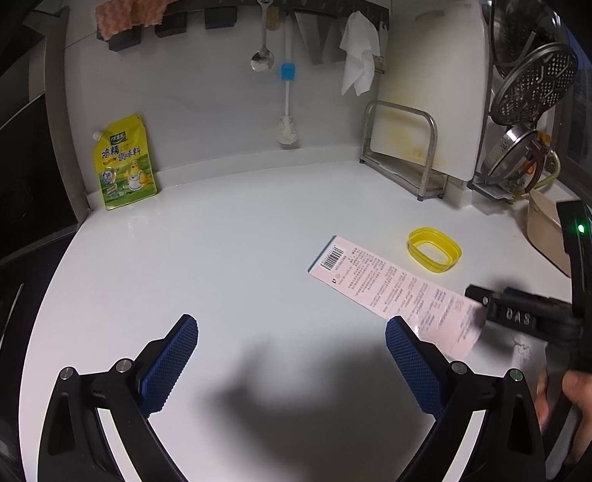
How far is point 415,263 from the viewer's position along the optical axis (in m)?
0.264

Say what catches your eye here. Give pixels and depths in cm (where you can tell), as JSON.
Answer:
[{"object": "yellow seasoning pouch", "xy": [125, 163], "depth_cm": 36.0}, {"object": "white counter", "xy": [235, 244], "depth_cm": 28.9}, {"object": "long pink printed carton", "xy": [392, 294], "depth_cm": 22.2}, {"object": "yellow plastic lid ring", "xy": [435, 250]}]

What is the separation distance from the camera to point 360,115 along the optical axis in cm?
50.6

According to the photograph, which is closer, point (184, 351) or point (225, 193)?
point (184, 351)

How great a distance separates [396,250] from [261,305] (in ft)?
0.602

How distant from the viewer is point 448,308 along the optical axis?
7.50 inches

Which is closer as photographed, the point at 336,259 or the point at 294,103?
the point at 336,259

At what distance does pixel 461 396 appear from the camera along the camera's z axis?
1.87 inches

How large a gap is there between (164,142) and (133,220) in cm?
17.1

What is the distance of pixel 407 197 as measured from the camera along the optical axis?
1.374ft

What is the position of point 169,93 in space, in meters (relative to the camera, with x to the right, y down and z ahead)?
(-0.240, -0.288, 0.339)

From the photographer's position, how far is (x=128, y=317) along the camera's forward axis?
0.188 metres

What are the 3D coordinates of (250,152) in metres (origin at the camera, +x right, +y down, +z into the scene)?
(-0.096, -0.190, 0.475)

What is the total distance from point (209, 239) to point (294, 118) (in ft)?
1.094

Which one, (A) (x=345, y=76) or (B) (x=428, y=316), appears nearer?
(B) (x=428, y=316)

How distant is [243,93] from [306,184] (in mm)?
228

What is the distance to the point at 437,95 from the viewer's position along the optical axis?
12.24 inches

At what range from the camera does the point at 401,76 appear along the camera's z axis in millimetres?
375
